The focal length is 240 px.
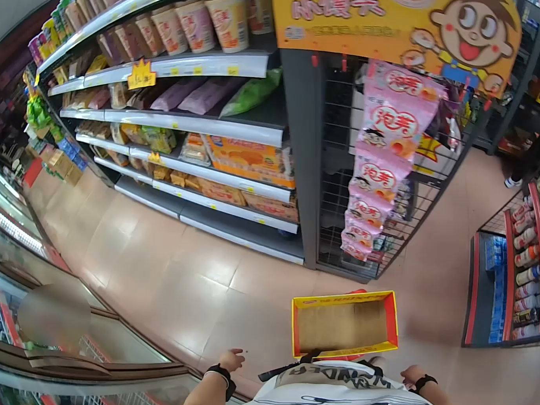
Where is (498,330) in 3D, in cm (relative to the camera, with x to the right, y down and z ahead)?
(116.3, 71.4, 69.4)

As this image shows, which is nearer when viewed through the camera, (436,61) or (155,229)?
(436,61)

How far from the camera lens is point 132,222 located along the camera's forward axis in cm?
183.2

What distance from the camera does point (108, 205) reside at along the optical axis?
192.8cm

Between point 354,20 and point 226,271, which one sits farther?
point 226,271

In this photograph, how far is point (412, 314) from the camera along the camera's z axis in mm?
1159

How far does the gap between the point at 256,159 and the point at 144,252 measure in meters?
1.400

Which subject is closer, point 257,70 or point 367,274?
point 257,70

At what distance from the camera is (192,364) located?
1133 millimetres

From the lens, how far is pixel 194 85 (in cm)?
65.0

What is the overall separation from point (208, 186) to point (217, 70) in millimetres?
674

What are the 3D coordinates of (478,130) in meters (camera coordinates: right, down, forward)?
(1.724, -0.595, 1.391)

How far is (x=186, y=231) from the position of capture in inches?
66.43

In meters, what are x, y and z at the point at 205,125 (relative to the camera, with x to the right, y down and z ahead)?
(-0.180, -0.206, 0.619)

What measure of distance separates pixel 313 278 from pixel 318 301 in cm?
63.3

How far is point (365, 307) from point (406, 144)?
0.734m

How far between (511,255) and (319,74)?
122.6 centimetres

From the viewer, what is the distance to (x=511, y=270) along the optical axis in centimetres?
66.7

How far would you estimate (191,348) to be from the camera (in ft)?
3.944

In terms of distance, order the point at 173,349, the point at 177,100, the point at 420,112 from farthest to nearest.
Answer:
the point at 173,349 → the point at 177,100 → the point at 420,112

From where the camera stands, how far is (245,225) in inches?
54.41

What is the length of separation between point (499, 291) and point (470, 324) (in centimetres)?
25.3

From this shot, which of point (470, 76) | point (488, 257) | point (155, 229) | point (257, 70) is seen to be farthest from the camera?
point (155, 229)
